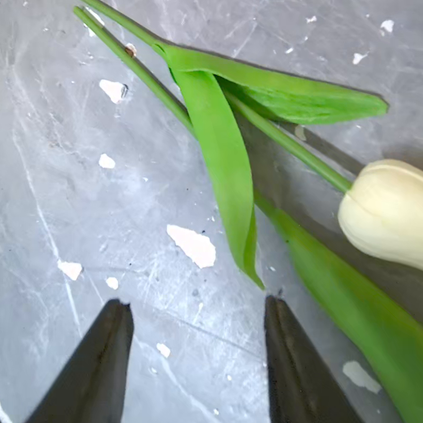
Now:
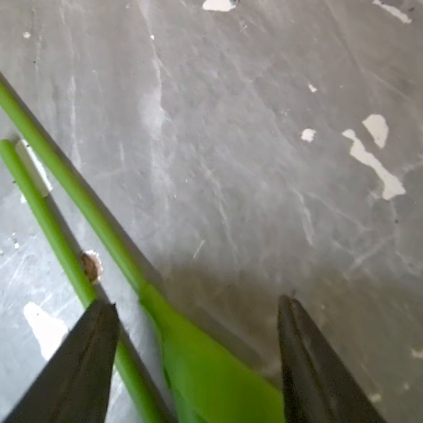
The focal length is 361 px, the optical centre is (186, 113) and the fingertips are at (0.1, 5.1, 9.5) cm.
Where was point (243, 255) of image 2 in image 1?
[208, 11]
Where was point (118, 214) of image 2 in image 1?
[139, 20]
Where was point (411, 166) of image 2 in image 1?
out of view
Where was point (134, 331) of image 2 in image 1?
[156, 70]
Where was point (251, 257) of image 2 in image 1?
[212, 11]
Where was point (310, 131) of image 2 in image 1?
out of view
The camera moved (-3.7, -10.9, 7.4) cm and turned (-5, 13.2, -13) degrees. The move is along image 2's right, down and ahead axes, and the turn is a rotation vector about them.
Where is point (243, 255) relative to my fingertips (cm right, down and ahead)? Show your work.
Match in image 1: (208, 11)
Lens distortion: small
Without the rotation = (208, 11) rotated by (5, -13.2, 13) degrees = (151, -26)
Parallax in y = -26 - 255 = -281 px
Pixels from centre = -26 - 113 = -139 px
Depth = (focal length · move down - pixels from centre · move ahead) / parallax = (361 · (-10.9) - (-139) · 7.4) / (-281) = (-3934.9 - (-1028.6)) / (-281) = -2906.3 / (-281) = 10.3 cm
Right of the camera ≈ 1.6 cm
Down from the camera ≈ 3.8 cm
Offset = (right, down, depth) - fingertips = (1.6, 3.8, 10.3) - (0.1, 5.1, 9.5) = (1.5, -1.3, 0.8) cm
If I closed now, would that point be between the fingertips? maybe
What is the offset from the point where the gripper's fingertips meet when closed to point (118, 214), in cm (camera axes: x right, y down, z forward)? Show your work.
Match in image 1: (139, 20)
Lens distortion: small
Without the rotation = (139, 20) rotated by (5, -13.2, 13) degrees = (77, -39)
Parallax in y = -39 - 214 = -253 px
Pixels from centre = -39 - 113 = -152 px
Depth = (focal length · move down - pixels from centre · move ahead) / parallax = (361 · (-10.9) - (-152) · 7.4) / (-253) = (-3934.9 - (-1124.8)) / (-253) = -2810.1 / (-253) = 11.1 cm
Right of the camera ≈ -2.1 cm
Down from the camera ≈ 2.9 cm
Offset = (right, down, depth) - fingertips = (-2.1, 2.9, 11.1) - (0.1, 5.1, 9.5) = (-2.2, -2.2, 1.6) cm
If I closed now, would that point be between the fingertips? no
